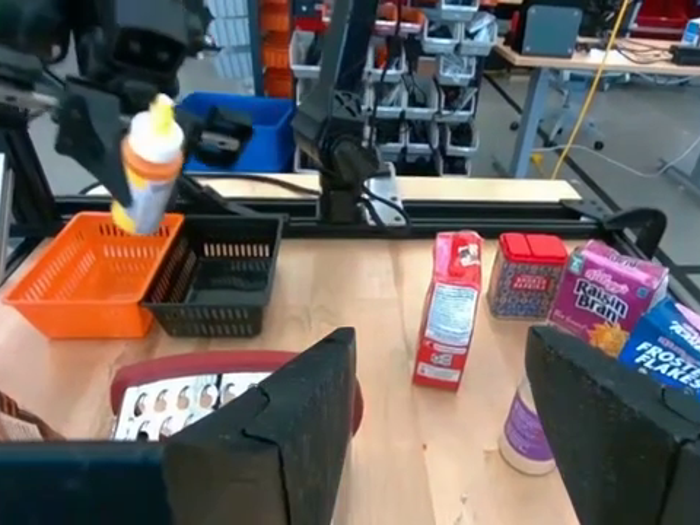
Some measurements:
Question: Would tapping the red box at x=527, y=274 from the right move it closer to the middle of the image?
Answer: yes

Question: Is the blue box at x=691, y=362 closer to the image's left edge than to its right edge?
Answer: no

